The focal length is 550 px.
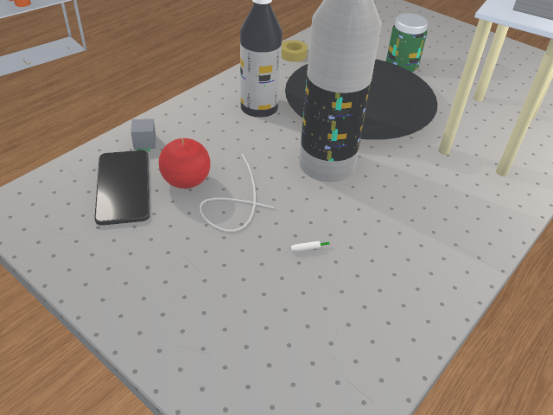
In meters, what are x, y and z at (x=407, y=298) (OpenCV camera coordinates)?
(0.161, 0.112, 0.673)

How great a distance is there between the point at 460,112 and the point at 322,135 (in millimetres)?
227

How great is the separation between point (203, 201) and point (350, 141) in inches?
8.88

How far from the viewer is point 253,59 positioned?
2.834 feet

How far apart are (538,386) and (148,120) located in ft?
4.095

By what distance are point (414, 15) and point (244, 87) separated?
0.374m

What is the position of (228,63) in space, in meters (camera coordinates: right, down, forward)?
(-0.229, -0.687, 2.617)

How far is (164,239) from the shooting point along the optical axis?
2.381 feet

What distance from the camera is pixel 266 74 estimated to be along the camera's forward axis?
88.3cm

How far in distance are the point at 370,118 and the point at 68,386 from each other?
3.399ft

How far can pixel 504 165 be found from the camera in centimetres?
83.9

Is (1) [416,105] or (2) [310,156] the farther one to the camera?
(1) [416,105]

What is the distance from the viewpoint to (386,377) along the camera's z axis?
0.596 m

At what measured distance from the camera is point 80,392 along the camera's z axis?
4.582ft

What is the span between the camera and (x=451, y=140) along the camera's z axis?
86.6 cm

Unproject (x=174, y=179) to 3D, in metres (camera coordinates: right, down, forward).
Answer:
(-0.142, -0.039, 0.763)

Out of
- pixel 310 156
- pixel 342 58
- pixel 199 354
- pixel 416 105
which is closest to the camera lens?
pixel 199 354

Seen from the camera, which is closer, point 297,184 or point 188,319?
point 188,319

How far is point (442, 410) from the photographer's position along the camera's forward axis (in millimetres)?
1405

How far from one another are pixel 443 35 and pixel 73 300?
0.940 metres

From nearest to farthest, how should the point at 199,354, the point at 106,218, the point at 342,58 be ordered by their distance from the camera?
the point at 199,354
the point at 342,58
the point at 106,218

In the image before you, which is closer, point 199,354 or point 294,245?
point 199,354

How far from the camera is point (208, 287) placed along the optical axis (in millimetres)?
673
